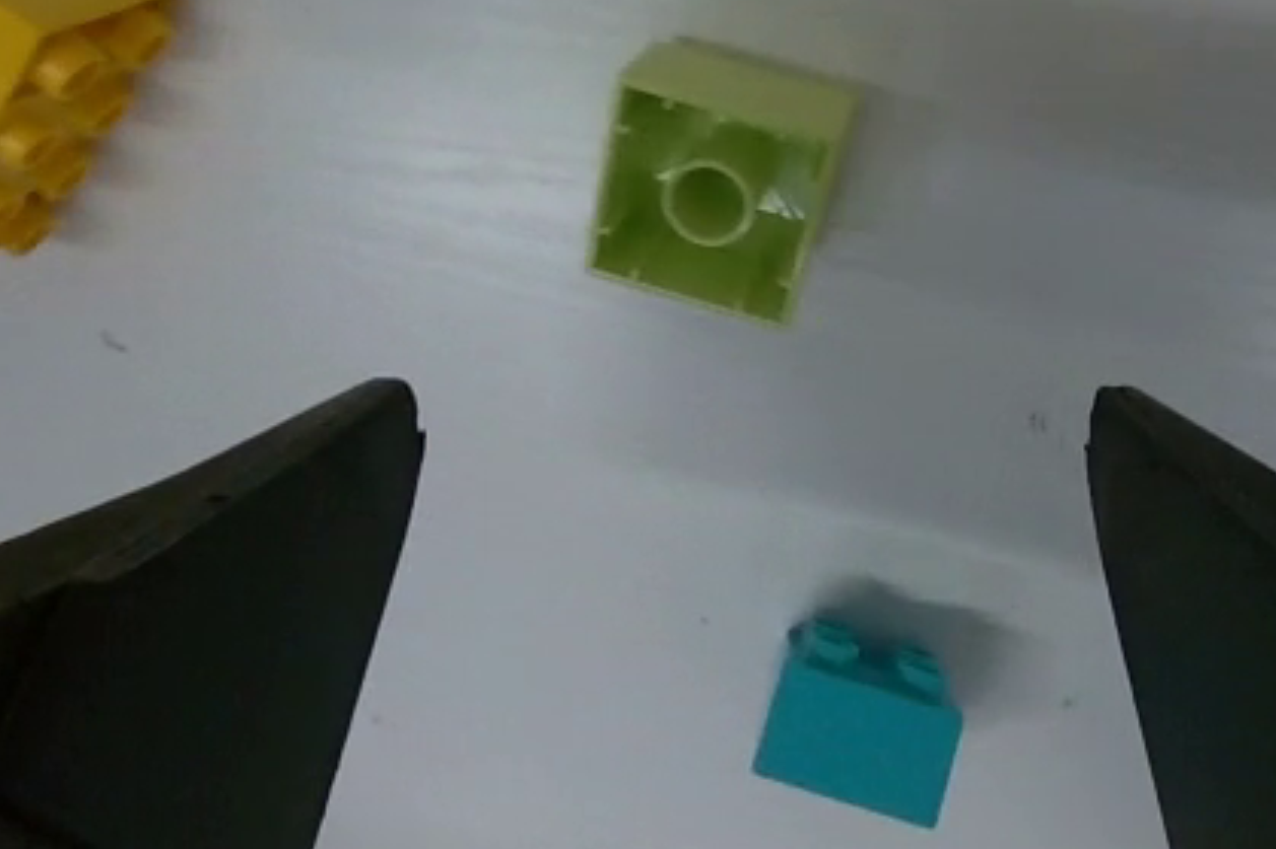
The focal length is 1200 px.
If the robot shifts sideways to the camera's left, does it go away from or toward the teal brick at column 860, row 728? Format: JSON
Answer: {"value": "away from"}
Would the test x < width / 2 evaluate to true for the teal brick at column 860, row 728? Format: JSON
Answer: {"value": "no"}
